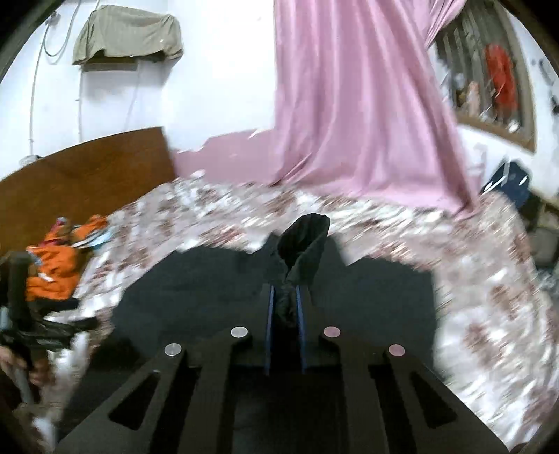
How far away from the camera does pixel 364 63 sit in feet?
2.43

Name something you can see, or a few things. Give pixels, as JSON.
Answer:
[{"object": "headboard", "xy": [87, 167]}]

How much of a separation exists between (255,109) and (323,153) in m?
0.50

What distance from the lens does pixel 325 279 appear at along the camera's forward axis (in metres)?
0.38

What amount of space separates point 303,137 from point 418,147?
0.59 m

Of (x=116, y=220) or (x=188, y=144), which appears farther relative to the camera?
(x=188, y=144)

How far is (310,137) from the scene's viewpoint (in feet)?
3.41

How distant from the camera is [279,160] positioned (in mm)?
1081

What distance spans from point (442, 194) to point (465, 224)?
0.22 meters

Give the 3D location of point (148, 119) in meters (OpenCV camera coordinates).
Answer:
(-0.933, -0.823, 1.135)

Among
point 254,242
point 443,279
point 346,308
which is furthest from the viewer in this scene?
point 254,242

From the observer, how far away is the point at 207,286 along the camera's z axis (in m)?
0.36

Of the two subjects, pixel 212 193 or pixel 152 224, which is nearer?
pixel 152 224

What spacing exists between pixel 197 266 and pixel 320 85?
1.01 meters

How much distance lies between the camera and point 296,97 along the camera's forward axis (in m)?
0.89

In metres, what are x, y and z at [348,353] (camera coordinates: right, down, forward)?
(0.023, 0.040, 0.062)

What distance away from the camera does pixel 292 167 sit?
1134 mm

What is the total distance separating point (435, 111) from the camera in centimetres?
67.7
